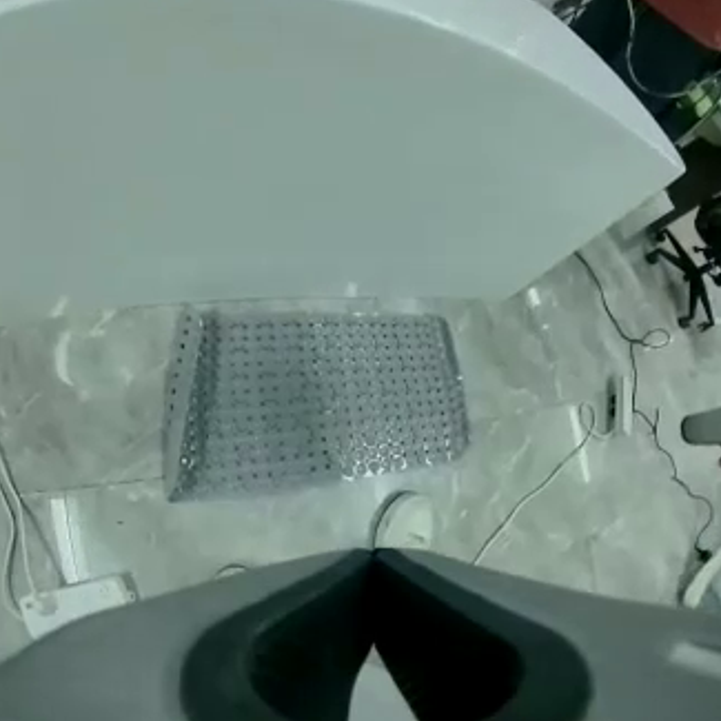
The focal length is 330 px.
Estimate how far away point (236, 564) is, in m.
0.541
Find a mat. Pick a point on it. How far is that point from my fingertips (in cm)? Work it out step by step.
Where the fingertips would meet: at (395, 547), depth: about 11.0 cm
Mat: at (316, 393), depth: about 66.8 cm
Forward = object depth - fingertip depth = 66.8 - 11.0 = 55.8 cm
Right of the fingertips: about -12.2 cm
Down from the fingertips: about -5.3 cm
Straight-line distance = sqrt(forward^2 + right^2 + down^2) = sqrt(55.8^2 + (-12.2)^2 + (-5.3)^2) = 57.4 cm
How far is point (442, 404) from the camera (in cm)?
76.1
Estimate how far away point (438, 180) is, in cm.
44.4
